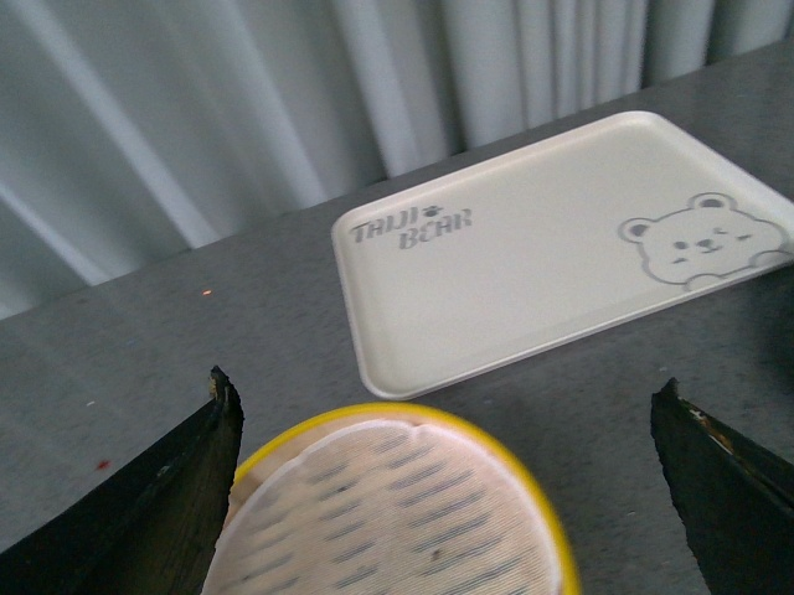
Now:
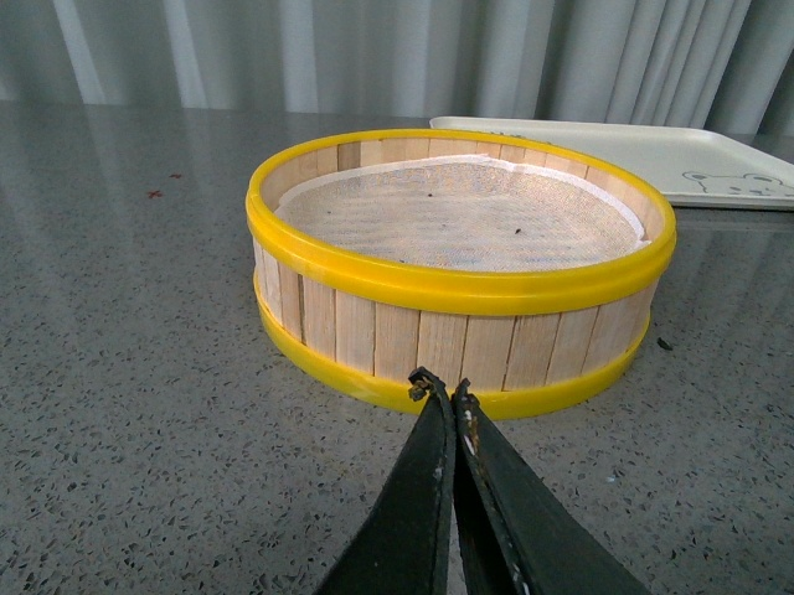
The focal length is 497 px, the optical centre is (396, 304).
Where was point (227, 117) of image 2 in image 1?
[128, 281]
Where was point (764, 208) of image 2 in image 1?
[714, 286]
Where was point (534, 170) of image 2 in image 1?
[436, 430]
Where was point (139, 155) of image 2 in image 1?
[54, 420]
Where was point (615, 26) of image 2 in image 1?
[502, 34]
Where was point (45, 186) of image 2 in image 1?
out of view
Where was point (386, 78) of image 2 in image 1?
[272, 168]
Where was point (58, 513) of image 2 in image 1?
out of view
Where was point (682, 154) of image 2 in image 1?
[619, 164]
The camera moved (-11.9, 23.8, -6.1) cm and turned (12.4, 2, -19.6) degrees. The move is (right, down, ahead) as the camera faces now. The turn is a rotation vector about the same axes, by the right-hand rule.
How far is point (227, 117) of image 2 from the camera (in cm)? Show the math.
Match in image 1: (128, 281)
Lens distortion: small
Corrected for the turn = (128, 281) rotated by (-12.4, -2, 19.6) degrees = (113, 294)
Disparity in y = 294 - 117 = 177 px
Pixels from centre = 294 - 304 = -10 px
Depth = (focal length * move down - pixels from centre * move ahead) / disparity = (497 * 23.8 - (-10) * (-6.1)) / 177 = (11828.6 - 61) / 177 = 11767.6 / 177 = 66.5 cm
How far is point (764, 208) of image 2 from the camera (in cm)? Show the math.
Match in image 1: (714, 286)
Lens distortion: small
Corrected for the turn = (714, 286) rotated by (-12.4, -2, 19.6) degrees = (671, 500)
Disparity in y = 500 - 208 = 292 px
Pixels from centre = 500 - 304 = 196 px
Depth = (focal length * move down - pixels from centre * move ahead) / disparity = (497 * 23.8 - 196 * (-6.1)) / 292 = (11828.6 - (-1195.6)) / 292 = 13024.2 / 292 = 44.6 cm
